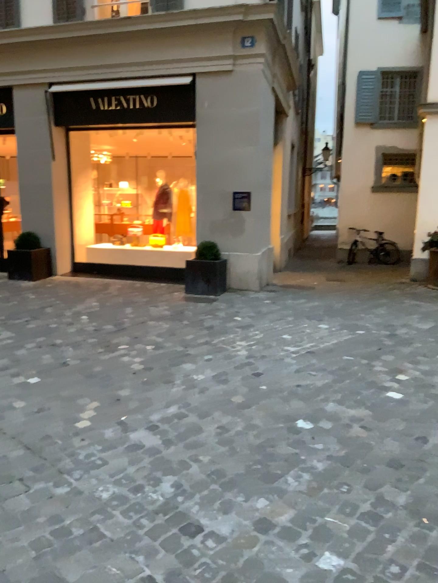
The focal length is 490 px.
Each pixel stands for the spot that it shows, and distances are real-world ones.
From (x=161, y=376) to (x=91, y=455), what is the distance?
3.92ft

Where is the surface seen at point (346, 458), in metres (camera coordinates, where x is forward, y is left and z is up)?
(2.54, -0.67, -0.90)

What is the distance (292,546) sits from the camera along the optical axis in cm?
190

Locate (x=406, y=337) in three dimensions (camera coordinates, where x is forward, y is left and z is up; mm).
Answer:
(4863, -1875, -519)

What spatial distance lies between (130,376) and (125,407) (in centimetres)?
58

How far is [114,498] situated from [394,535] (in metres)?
1.20

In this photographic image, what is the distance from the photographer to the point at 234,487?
228cm

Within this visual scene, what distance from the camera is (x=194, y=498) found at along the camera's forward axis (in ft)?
7.18

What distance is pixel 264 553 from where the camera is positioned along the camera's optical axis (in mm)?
1865

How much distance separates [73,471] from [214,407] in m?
1.02

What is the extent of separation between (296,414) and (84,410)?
1344 mm

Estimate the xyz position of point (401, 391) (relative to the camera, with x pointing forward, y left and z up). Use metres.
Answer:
(3.40, -1.28, -0.75)

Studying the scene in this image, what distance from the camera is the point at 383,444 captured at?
105 inches

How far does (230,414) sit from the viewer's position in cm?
305

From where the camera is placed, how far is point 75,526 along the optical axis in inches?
79.3

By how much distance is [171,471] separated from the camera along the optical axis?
241cm

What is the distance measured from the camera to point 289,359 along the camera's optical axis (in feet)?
13.4
